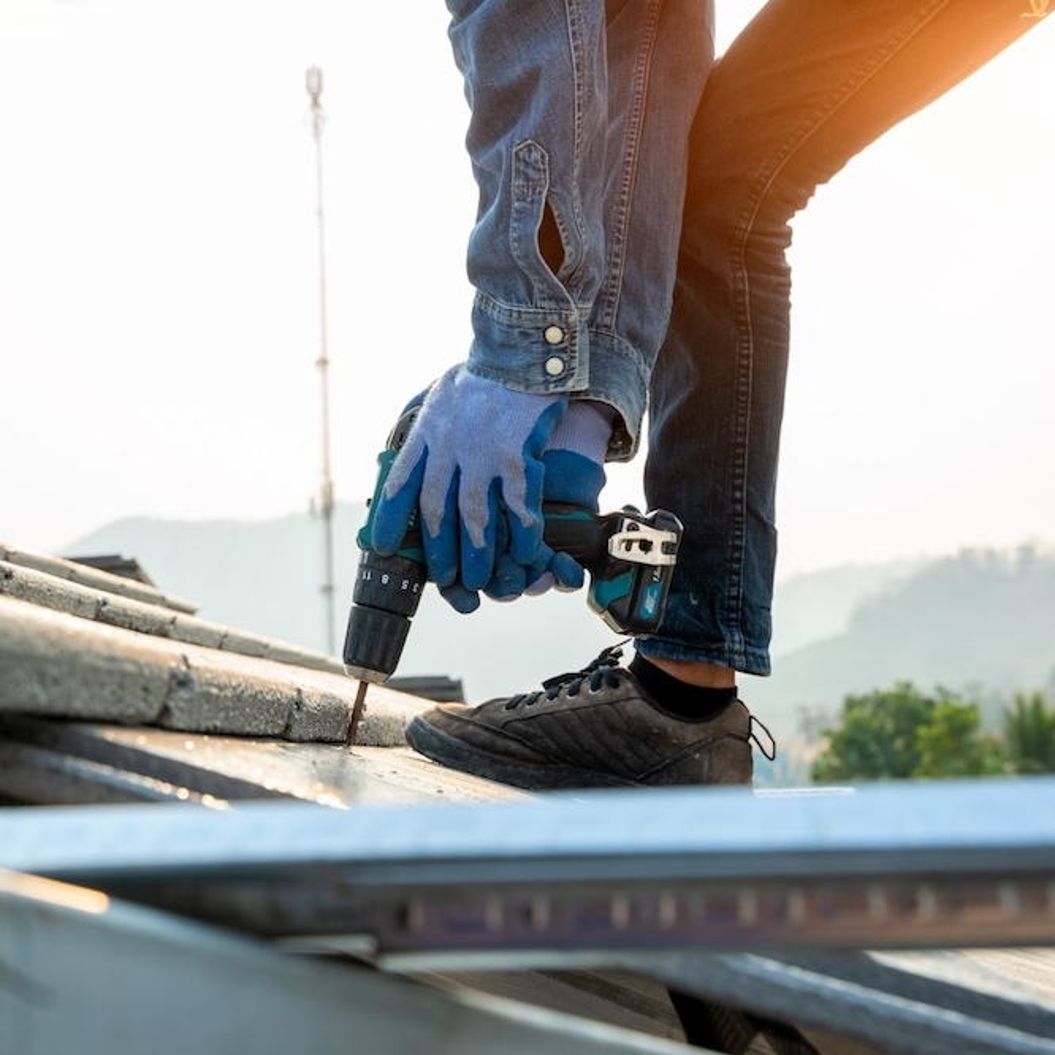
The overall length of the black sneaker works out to 28 cm.
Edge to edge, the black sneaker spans 10 cm.
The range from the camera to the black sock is 153 cm.
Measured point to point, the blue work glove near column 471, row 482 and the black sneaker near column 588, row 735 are 26 cm apart.
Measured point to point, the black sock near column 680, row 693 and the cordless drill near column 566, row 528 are 19 cm apart.
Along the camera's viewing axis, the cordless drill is 144 cm out.
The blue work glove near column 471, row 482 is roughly 11 cm across.
